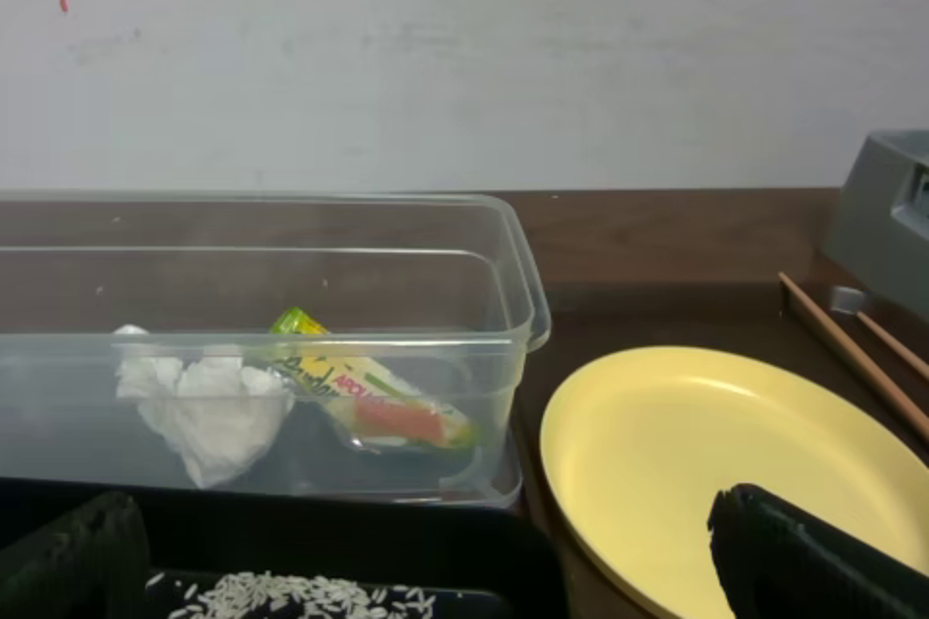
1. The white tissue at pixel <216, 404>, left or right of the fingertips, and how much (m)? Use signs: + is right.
-0.085
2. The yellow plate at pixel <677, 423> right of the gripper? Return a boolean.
True
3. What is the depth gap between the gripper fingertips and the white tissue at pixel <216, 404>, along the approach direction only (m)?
0.141
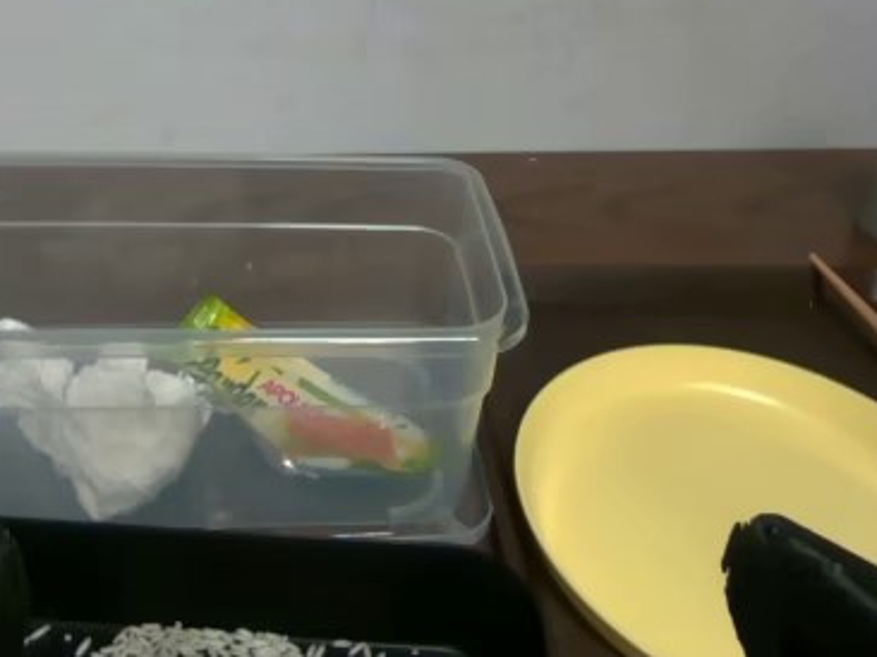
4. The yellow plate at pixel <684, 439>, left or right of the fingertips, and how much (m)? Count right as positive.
0.139
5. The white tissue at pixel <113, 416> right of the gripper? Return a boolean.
False
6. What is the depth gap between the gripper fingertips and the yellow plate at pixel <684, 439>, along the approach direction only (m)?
0.209
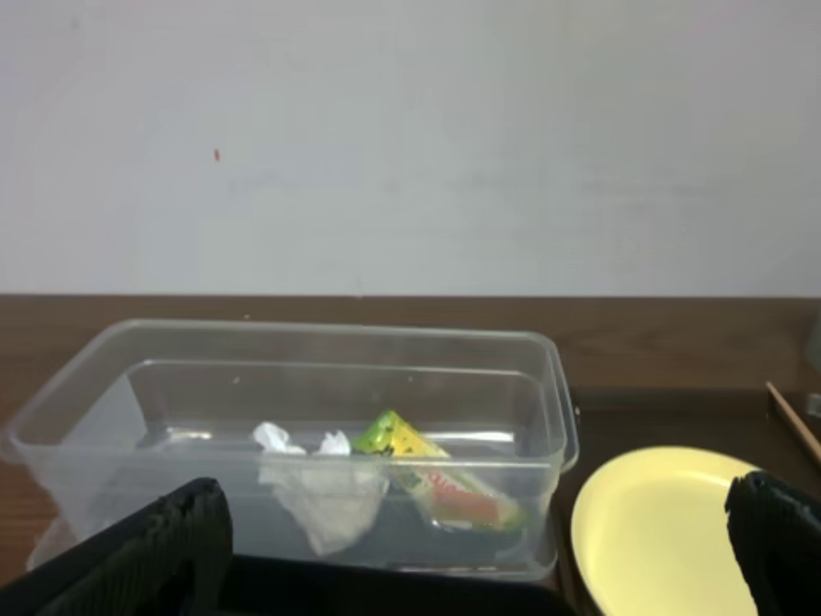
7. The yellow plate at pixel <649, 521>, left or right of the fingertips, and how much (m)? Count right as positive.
0.121
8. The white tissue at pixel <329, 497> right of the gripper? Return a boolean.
False
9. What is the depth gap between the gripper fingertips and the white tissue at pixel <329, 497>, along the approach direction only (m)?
0.164
